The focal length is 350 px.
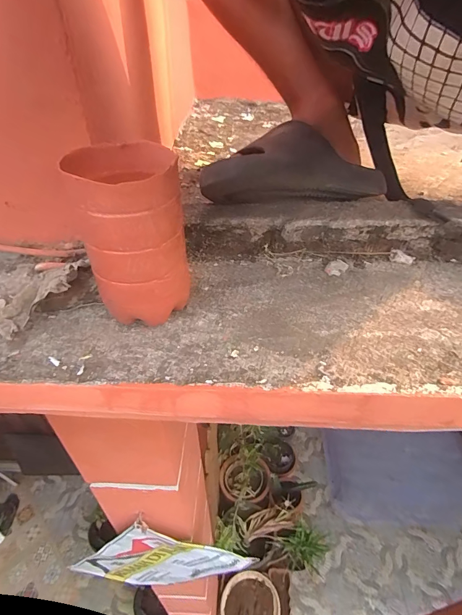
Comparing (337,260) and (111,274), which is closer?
(111,274)

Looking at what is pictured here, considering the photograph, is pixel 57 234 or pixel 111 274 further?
pixel 57 234

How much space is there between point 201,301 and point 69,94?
0.706 ft

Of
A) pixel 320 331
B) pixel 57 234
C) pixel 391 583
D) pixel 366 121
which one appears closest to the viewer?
pixel 320 331

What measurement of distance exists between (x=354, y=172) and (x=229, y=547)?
2206 mm

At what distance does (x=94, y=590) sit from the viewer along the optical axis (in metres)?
2.134

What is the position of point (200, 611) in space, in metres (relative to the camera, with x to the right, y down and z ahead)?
(-0.145, 1.431, 1.603)

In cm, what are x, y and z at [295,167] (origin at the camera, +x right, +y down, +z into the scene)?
(7.1, -15.4, 38.2)

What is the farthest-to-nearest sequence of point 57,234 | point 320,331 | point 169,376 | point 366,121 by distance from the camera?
point 366,121 > point 57,234 > point 320,331 > point 169,376

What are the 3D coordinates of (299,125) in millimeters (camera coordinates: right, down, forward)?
(80, -212, 407)

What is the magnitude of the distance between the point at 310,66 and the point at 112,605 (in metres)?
2.735

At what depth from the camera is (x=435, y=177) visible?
23.60 inches

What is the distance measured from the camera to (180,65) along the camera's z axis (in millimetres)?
955

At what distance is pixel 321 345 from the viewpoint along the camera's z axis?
12.44 inches

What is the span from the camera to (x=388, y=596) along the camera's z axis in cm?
209.3

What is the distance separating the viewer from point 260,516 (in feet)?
6.957

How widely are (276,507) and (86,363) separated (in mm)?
2271

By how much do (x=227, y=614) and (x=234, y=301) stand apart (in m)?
2.354

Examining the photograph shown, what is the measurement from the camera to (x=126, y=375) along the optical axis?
286 mm

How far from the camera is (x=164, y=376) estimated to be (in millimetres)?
287

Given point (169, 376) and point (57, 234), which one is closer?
point (169, 376)

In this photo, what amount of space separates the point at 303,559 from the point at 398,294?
227.5 centimetres

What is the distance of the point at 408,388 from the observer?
0.276 metres
